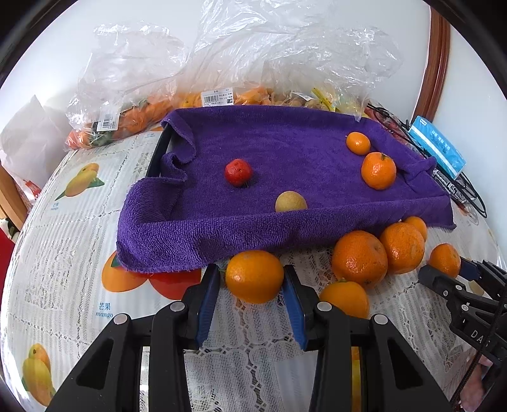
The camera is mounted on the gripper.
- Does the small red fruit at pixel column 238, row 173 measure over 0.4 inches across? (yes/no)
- yes
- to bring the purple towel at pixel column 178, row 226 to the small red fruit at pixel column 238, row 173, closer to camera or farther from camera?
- farther
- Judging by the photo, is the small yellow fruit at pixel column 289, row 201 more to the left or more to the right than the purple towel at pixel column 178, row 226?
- right
